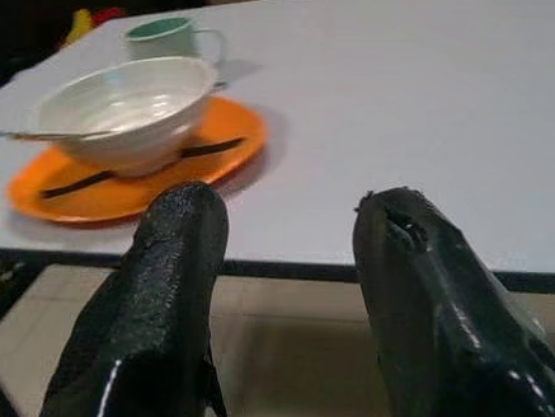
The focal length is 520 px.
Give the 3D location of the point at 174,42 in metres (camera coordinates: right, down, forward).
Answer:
(-0.109, -0.175, 0.537)

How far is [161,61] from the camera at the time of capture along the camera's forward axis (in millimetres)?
471

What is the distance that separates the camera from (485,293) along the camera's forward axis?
0.218 ft

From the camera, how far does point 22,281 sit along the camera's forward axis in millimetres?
714

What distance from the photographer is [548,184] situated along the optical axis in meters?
0.350

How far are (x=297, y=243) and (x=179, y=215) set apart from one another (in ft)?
0.860

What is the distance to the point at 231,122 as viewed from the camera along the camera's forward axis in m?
0.477

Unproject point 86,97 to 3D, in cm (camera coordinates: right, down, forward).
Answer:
(-17.4, -10.2, 46.4)

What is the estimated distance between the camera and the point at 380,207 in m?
0.088

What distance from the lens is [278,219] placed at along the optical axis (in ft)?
1.193

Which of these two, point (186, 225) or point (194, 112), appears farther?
point (194, 112)

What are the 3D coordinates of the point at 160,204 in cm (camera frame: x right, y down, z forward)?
(-1.9, -0.1, 8.4)

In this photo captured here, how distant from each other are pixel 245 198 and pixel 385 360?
1.023ft

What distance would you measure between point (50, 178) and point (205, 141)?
139mm

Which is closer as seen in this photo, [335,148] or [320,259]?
[320,259]

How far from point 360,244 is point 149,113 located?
412mm

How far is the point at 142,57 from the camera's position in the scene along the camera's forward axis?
54.1 centimetres

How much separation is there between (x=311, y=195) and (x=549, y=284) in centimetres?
15.8

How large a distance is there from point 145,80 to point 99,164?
4.58 inches

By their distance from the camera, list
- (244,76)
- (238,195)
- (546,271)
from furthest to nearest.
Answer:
(244,76), (238,195), (546,271)

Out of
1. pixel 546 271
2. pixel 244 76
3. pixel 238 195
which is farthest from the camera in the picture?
pixel 244 76

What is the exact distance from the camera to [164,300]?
0.063 m
